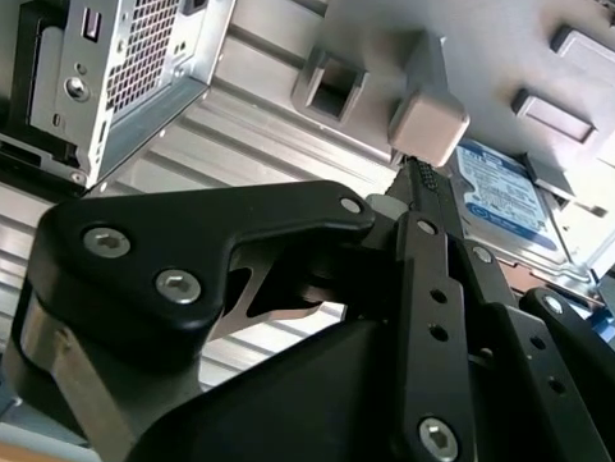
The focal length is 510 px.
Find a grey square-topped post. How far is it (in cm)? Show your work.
Position in the image: (428, 123)
Endpoints: (405, 91), (464, 108)
Size in the image = √((464 - 405)² + (108 - 91)²) = 61 px
Physical size ≈ 2.6 cm
Depth = focal length × physical size / size in the image = 510 × 2.6 / 61 = 21.7 cm
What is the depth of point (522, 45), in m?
0.329
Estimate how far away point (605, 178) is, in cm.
38.5
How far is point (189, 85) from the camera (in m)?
0.334
